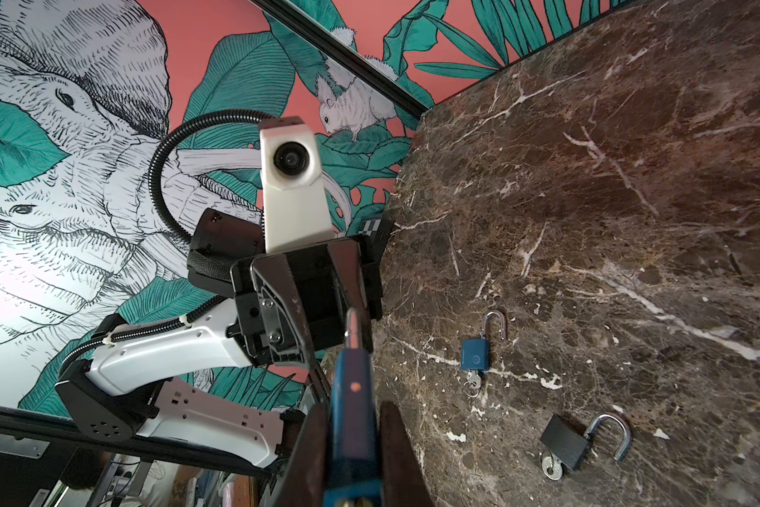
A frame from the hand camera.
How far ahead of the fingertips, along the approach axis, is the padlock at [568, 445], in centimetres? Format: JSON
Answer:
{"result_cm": 10.1}
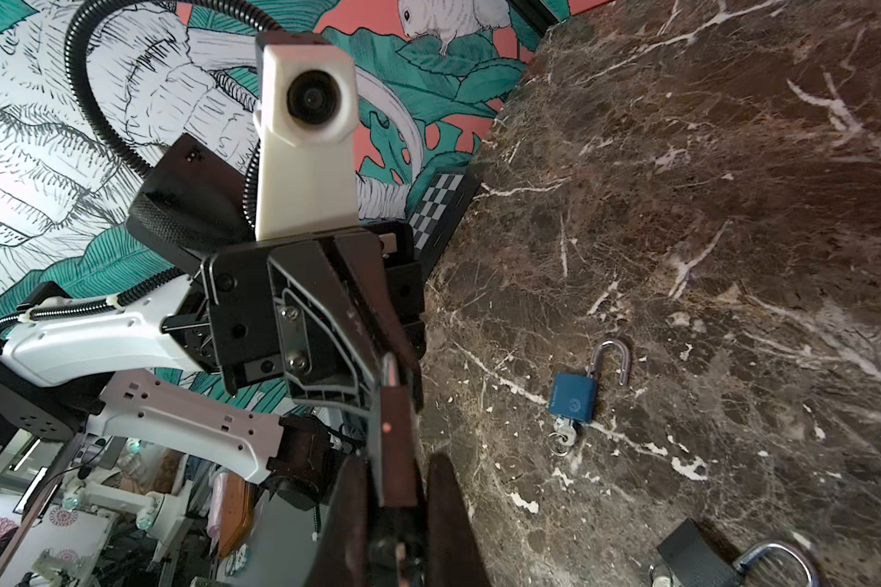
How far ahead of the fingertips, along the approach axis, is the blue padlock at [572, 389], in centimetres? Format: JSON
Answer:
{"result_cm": 19.0}
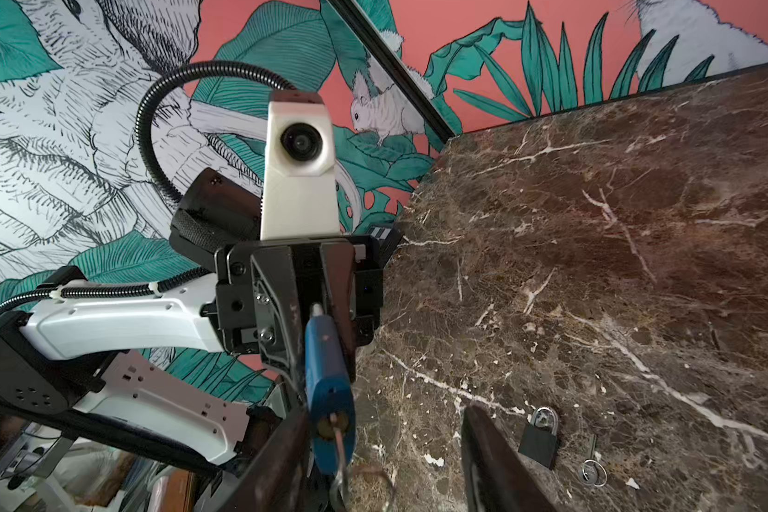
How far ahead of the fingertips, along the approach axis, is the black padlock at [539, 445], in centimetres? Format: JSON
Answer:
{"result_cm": 12.4}
